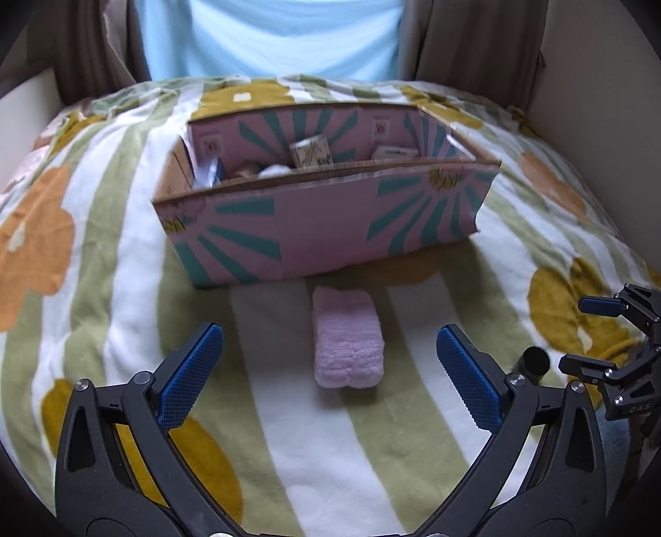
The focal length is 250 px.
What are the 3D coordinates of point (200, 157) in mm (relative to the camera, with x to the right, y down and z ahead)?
(-160, -123, 273)

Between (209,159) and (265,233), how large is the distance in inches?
6.58

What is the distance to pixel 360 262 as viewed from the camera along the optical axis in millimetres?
243

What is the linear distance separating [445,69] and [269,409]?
128.9 centimetres

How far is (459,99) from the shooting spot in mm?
757

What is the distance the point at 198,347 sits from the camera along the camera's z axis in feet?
0.281

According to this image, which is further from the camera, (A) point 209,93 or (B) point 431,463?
(A) point 209,93

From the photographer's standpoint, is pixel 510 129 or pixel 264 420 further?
pixel 510 129

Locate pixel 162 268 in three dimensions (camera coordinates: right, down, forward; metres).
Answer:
(-0.175, 0.014, 0.226)

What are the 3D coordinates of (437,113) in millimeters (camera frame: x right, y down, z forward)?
(308, -403, 592)

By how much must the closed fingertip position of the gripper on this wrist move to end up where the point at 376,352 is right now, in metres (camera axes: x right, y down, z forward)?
(0.037, 0.040, 0.054)

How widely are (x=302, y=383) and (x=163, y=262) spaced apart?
0.615 feet

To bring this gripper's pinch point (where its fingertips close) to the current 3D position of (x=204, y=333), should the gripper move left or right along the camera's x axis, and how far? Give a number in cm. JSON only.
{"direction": "left", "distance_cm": 5.2}

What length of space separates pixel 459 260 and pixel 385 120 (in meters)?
0.218

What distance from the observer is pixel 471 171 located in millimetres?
209

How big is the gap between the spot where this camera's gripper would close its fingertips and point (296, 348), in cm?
8.9

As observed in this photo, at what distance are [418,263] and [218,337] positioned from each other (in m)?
0.222

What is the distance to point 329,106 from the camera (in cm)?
28.7

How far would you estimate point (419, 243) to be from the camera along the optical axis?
25.4cm

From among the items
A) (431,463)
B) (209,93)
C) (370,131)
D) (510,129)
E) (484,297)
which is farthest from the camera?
(510,129)

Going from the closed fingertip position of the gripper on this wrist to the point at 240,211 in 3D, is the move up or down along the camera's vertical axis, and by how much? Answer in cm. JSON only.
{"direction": "up", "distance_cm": 6.5}

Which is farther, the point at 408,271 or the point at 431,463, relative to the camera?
the point at 408,271

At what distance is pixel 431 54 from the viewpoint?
2.510 feet

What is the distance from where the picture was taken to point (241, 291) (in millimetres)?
223

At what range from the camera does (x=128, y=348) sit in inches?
6.78

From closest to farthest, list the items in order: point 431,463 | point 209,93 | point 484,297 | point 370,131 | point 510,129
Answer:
1. point 431,463
2. point 484,297
3. point 370,131
4. point 209,93
5. point 510,129

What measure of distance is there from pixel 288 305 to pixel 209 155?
21.2cm
